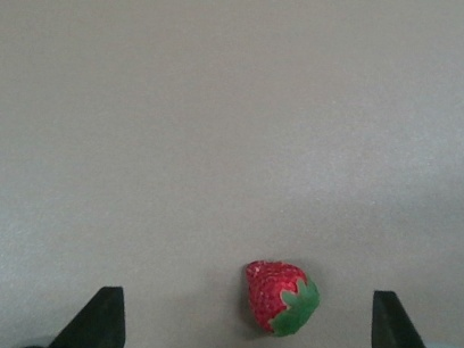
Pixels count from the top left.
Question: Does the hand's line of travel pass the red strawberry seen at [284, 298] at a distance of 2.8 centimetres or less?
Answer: yep

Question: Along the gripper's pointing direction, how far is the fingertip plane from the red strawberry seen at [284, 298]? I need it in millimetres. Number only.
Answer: 26

